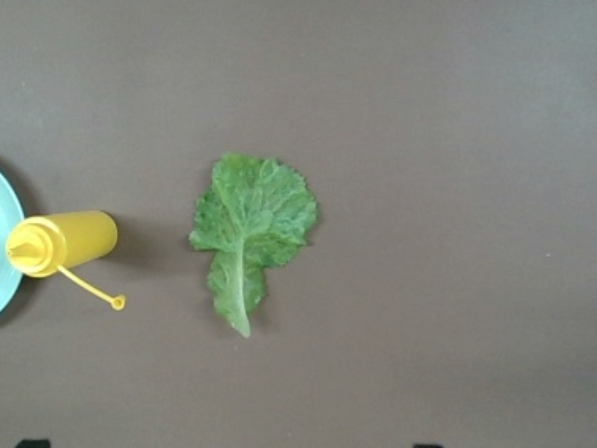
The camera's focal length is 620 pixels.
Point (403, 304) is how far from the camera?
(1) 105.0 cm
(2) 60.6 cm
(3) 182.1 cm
(2) 60.6 cm
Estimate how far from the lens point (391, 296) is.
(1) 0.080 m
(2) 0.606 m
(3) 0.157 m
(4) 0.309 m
(2) 0.606 m
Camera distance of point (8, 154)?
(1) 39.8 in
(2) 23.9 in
(2) 23.9 in
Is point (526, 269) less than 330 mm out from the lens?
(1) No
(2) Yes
(1) No
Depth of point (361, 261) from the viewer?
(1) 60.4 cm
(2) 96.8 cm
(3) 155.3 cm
(1) 60.4 cm
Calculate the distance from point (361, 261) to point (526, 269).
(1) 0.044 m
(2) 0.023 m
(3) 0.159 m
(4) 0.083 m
(3) 0.159 m
